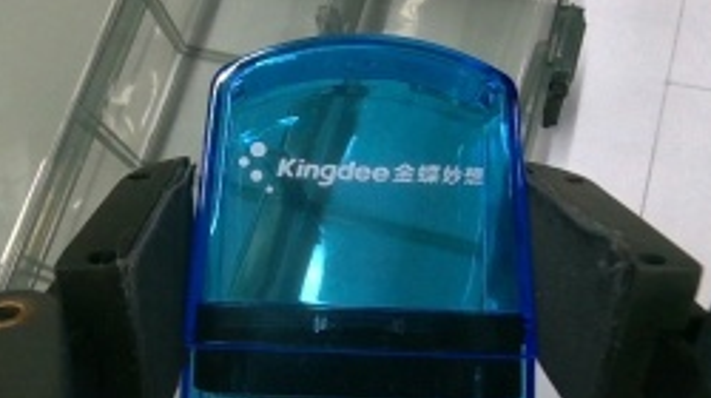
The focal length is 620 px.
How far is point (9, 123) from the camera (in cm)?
24.1
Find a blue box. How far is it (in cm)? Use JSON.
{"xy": [362, 316], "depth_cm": 9.0}
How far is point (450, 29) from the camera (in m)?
0.22
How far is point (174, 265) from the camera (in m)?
0.09
